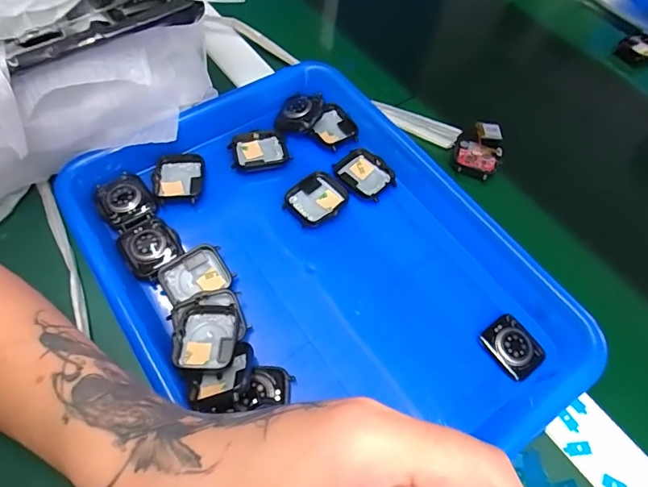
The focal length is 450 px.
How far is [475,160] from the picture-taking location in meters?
0.380

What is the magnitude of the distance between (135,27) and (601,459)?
0.393 meters

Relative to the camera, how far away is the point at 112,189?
0.341 m

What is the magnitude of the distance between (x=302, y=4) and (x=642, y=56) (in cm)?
56.5

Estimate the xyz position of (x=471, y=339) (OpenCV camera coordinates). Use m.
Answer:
(0.102, 0.066, 0.312)

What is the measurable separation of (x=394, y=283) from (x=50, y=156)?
0.887 feet

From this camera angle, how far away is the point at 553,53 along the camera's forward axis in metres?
1.997

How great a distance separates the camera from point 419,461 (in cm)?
13.6

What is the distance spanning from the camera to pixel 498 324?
0.305m

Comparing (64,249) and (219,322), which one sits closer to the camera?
(219,322)

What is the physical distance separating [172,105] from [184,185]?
65 mm

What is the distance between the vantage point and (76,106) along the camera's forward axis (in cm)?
31.5

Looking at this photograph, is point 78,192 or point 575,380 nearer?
point 575,380

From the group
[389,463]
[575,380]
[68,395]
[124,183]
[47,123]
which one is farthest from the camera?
[124,183]

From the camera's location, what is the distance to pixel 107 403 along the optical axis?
0.164m

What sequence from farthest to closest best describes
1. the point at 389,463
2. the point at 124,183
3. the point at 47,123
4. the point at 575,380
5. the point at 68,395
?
the point at 124,183
the point at 47,123
the point at 575,380
the point at 68,395
the point at 389,463

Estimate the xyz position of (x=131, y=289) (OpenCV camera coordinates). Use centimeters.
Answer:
(-13.3, 3.2, 31.1)

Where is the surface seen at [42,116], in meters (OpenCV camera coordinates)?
(-0.192, -0.086, 0.306)

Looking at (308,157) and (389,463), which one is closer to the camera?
(389,463)

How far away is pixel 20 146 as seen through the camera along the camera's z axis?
25.5 cm

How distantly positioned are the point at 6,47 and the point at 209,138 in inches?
5.87

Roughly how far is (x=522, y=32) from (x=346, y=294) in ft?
7.729

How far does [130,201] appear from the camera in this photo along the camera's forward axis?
336 millimetres
